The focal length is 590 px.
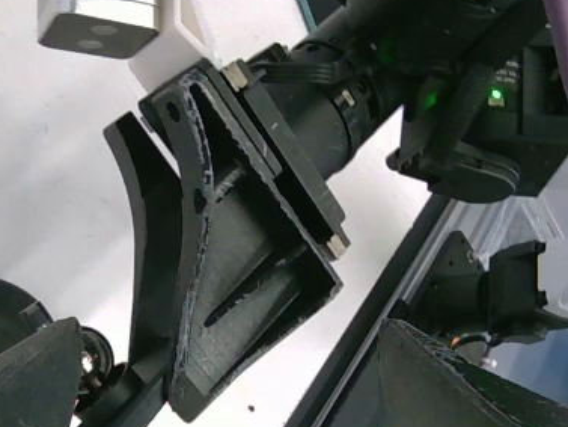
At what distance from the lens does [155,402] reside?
21.4cm

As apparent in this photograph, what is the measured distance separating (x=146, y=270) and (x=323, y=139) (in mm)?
93

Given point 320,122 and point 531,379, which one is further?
point 531,379

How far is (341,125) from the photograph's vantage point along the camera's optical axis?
26.1 centimetres

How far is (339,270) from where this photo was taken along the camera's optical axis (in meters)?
0.572

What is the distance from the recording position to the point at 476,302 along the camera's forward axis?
0.600 meters

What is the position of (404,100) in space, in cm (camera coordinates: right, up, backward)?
(5.6, 5.2, -28.6)

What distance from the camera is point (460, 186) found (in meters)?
0.301

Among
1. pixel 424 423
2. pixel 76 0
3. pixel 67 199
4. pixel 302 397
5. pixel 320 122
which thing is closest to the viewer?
pixel 424 423

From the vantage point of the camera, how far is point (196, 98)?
0.689 ft

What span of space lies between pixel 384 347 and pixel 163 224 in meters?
0.135

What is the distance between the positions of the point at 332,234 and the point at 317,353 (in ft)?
1.018

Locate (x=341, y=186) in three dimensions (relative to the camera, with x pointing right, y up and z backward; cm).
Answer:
(5.6, 2.6, -60.0)

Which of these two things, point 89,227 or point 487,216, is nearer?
point 89,227

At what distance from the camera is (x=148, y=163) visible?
25.7 centimetres

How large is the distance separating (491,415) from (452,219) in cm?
65.4

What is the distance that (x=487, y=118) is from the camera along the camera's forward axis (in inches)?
11.15

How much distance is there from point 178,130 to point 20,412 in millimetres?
125

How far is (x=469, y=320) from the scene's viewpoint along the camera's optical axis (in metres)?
0.607

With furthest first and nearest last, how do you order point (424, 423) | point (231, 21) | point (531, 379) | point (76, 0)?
point (531, 379) → point (231, 21) → point (76, 0) → point (424, 423)

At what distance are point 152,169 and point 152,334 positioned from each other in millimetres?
71

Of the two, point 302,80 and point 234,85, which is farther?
point 302,80

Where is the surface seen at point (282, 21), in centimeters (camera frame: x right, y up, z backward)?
(-0.3, 18.6, -59.6)
